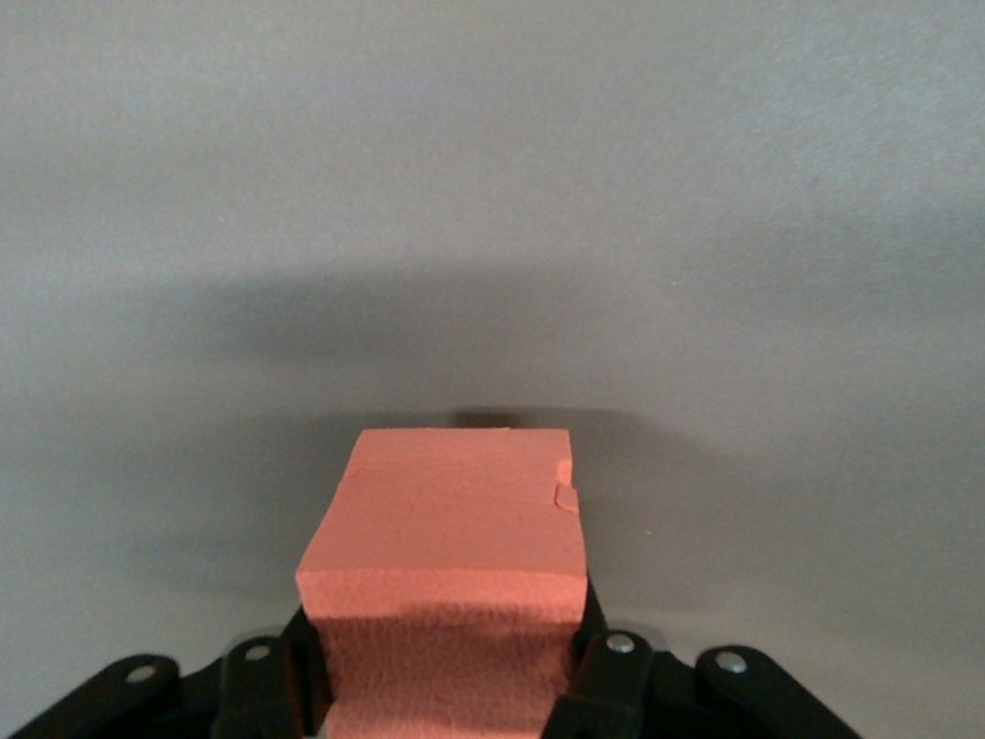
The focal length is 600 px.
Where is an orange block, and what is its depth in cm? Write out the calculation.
Position in the image: (442, 581)
Opposite edges: (299, 584), (587, 584)
Apparent span = 587 − 299 = 288 px
True span ≈ 6.0 cm
Depth = focal length × true span / apparent span = 600 × 6.0 / 288 = 12.5 cm
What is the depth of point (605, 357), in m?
0.198
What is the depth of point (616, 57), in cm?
17.1
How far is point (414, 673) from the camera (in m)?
0.132
